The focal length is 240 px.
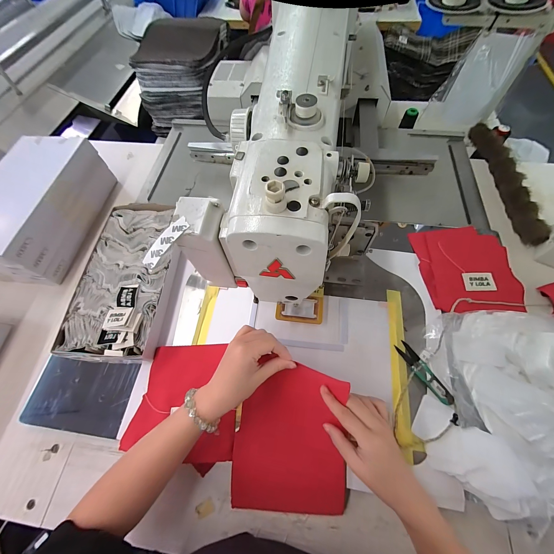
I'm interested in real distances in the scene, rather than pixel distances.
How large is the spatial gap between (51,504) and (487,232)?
2.915 ft

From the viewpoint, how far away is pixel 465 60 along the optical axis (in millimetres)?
670

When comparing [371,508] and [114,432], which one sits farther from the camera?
[114,432]

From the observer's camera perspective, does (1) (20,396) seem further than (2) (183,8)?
No

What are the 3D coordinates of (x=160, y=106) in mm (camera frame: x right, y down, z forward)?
(-380, -553, 793)

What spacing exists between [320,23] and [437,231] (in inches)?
16.39

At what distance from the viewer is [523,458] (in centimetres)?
31.3

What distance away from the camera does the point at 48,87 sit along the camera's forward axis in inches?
39.88

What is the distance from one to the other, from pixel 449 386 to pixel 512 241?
1.159ft

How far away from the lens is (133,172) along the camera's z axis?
663 mm

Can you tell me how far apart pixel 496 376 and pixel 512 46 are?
819 mm

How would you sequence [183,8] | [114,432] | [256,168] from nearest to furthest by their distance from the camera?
[256,168] < [114,432] < [183,8]

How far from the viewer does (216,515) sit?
342 mm

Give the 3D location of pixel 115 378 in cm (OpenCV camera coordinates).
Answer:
(-27.1, 16.9, 40.9)

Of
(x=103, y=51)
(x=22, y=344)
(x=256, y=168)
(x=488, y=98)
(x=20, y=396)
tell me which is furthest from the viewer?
(x=103, y=51)

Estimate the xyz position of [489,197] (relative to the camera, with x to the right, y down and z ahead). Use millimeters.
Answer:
(481, -179, 553)

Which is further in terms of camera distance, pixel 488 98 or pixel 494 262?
pixel 488 98

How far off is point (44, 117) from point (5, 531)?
4.432 feet

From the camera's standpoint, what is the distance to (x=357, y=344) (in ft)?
1.359

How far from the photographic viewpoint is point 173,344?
0.429 m

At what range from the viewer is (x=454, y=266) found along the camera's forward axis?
46.2cm

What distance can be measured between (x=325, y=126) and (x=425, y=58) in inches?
52.79

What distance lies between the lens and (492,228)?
0.515 metres
